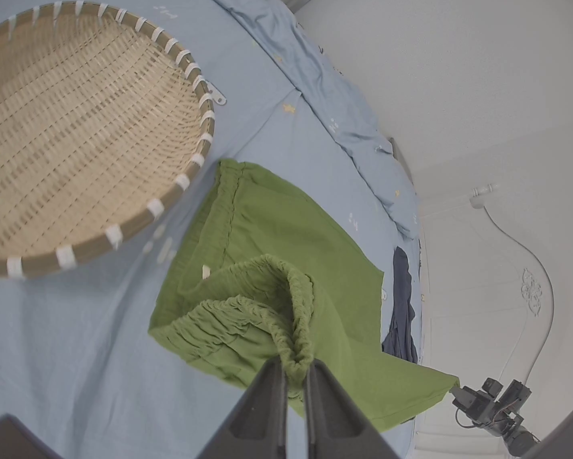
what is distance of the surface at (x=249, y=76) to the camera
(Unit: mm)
363mm.

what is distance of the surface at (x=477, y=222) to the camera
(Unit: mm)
918mm.

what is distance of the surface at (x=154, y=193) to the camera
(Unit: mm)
168mm.

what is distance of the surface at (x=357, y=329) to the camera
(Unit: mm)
377mm.

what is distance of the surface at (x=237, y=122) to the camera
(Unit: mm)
306mm.

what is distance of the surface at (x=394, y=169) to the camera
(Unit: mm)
757mm.

